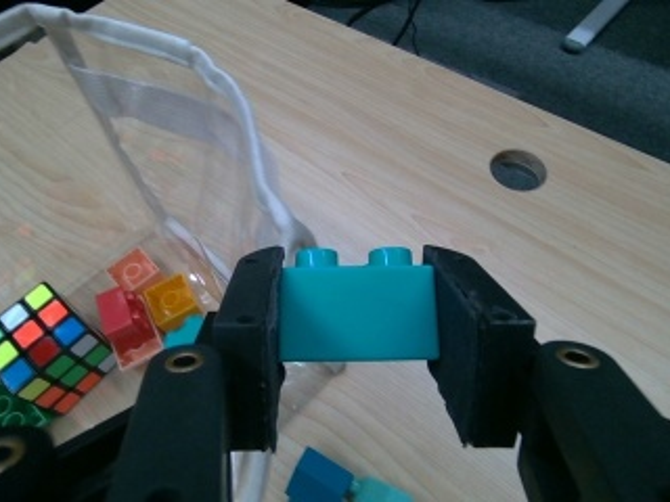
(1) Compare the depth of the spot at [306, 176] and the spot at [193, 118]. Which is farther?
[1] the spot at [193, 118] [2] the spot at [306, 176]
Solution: 2
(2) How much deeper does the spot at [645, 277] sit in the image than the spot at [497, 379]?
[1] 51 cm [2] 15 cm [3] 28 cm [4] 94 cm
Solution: 3
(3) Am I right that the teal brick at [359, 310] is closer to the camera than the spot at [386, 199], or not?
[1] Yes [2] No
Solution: 1
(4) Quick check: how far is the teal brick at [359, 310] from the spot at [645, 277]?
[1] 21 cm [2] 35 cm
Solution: 2
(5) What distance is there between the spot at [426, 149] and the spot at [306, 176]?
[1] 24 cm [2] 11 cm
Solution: 2
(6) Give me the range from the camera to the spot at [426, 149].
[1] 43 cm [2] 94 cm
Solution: 1
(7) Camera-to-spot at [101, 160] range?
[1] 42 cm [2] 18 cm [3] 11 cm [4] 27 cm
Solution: 1
